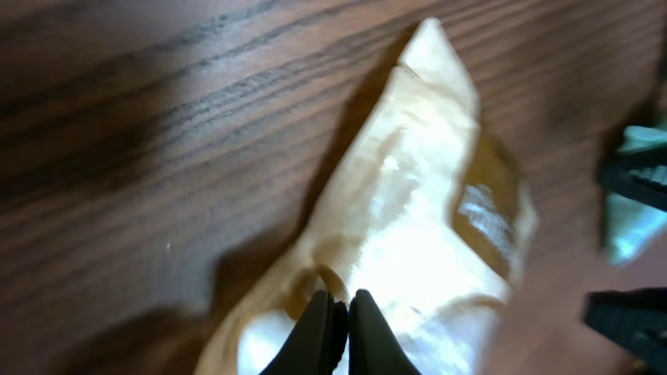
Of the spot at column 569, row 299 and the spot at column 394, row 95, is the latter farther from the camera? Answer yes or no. No
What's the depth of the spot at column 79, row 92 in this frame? 9.0 cm
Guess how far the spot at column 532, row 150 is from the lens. 18.7 cm
